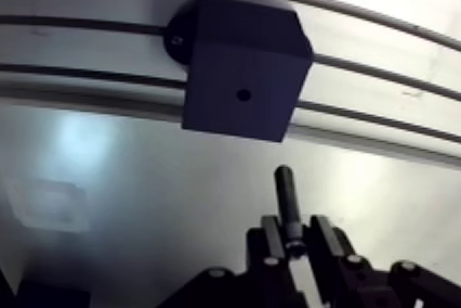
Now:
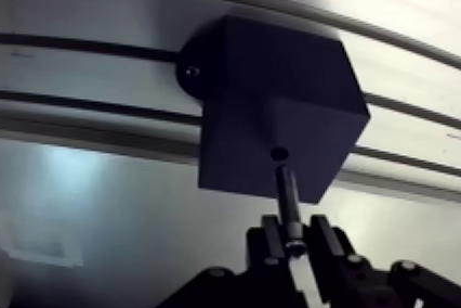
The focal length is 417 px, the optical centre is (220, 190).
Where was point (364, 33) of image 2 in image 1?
[316, 4]
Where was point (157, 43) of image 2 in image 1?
[149, 20]
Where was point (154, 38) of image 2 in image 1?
[146, 16]
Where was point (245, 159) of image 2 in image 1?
[217, 101]
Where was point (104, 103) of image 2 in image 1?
[107, 73]
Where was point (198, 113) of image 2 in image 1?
[184, 78]
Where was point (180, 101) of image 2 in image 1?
[169, 68]
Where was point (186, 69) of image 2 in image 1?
[172, 39]
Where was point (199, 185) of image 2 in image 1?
[184, 127]
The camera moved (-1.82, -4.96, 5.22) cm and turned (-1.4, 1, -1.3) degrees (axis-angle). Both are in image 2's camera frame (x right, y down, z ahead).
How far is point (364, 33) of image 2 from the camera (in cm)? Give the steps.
Same point in image 1: (316, 4)
Lens distortion: too large to triangulate
Depth by eye ≈ 23.2 cm
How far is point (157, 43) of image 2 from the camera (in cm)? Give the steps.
Same point in image 1: (149, 20)
Lens distortion: too large to triangulate
Depth by eye ≈ 23.9 cm
